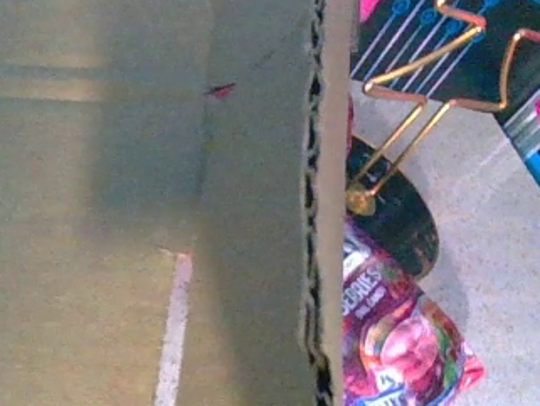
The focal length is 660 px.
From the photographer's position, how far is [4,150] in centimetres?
38.0

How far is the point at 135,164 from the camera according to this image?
39.7cm

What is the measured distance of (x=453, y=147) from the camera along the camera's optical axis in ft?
2.173

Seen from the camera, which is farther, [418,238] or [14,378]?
[418,238]

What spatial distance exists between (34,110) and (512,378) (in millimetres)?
373

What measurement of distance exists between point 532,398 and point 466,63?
36.6 centimetres

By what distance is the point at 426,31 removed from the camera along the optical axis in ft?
2.041

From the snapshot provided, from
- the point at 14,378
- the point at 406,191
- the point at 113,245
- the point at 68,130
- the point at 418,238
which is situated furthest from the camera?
the point at 406,191

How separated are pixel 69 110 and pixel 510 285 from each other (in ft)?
1.238

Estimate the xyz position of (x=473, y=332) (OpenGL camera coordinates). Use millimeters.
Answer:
(153, -98, -478)

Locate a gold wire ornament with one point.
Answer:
[502, 4]

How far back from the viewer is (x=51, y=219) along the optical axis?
363mm

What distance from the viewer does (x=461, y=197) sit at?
603 millimetres

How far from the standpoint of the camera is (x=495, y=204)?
626 millimetres

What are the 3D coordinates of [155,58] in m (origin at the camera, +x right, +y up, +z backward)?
(-0.070, 0.088, -0.417)

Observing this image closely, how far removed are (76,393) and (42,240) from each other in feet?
0.288

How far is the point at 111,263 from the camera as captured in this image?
0.362 metres
